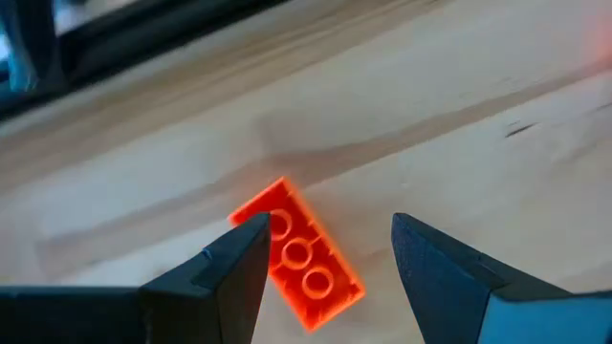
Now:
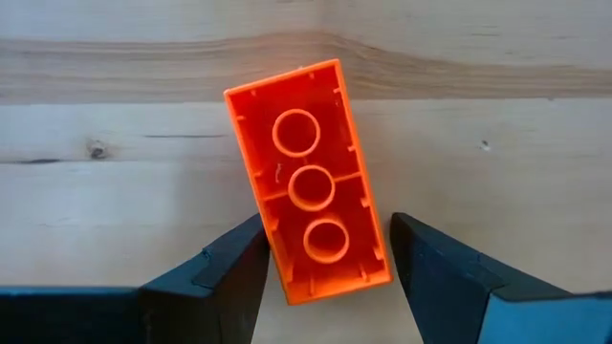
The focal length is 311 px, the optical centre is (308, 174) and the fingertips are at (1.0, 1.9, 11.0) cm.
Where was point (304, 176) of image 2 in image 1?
[290, 248]
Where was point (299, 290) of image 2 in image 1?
[312, 321]
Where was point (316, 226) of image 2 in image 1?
[307, 277]
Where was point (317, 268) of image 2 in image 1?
[320, 304]
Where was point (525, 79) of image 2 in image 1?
[406, 136]
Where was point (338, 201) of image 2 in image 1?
[315, 256]
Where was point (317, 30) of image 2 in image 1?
[268, 156]
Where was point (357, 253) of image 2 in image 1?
[344, 284]
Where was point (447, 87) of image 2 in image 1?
[360, 158]
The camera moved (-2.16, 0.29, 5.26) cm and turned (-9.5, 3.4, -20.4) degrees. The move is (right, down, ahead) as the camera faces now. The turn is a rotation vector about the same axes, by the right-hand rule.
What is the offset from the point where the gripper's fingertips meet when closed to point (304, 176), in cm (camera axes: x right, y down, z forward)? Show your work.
In image 1: (290, 248)
Lens distortion: small
With the camera's turn undone = (290, 248) rotated by (9.5, -3.4, 20.4) degrees = (257, 183)
Shift in x = 257 - 304 = -47 px
Pixels from centre = 257 - 308 = -51 px
Depth = (focal length * move right - pixels from centre * move ahead) / shift = (311 * (-2.16) - (-51) * 5.26) / (-47) = (-671.76 - (-268.26)) / (-47) = -403.5 / (-47) = 8.6 cm
Right of the camera = (x - centre x) * depth / focal length = (304 - 308) * 8.6 / 311 = -0.1 cm
Down from the camera = (y - centre y) * depth / focal length = (176 - 174) * 8.6 / 311 = 0.1 cm
Offset = (right, down, depth) - fingertips = (-0.1, 0.1, 8.6) - (1.0, 1.9, 11.0) = (-1.1, -1.8, -2.4) cm
Would closing now pinch that exact spot? no
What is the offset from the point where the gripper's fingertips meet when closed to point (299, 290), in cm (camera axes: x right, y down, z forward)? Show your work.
In image 1: (312, 321)
Lens distortion: small
With the camera's turn undone = (312, 321) rotated by (9.5, -3.4, 20.4) degrees = (254, 253)
Shift in x = 254 - 299 = -45 px
Pixels from centre = 254 - 308 = -54 px
Depth = (focal length * move right - pixels from centre * move ahead) / shift = (311 * (-2.16) - (-54) * 5.26) / (-45) = (-671.76 - (-284.04)) / (-45) = -387.72 / (-45) = 8.6 cm
Right of the camera = (x - centre x) * depth / focal length = (299 - 308) * 8.6 / 311 = -0.2 cm
Down from the camera = (y - centre y) * depth / focal length = (290 - 174) * 8.6 / 311 = 3.2 cm
Offset = (right, down, depth) - fingertips = (-0.2, 3.2, 8.6) - (1.0, 1.9, 11.0) = (-1.2, 1.3, -2.4) cm
Would closing now pinch that exact spot? maybe
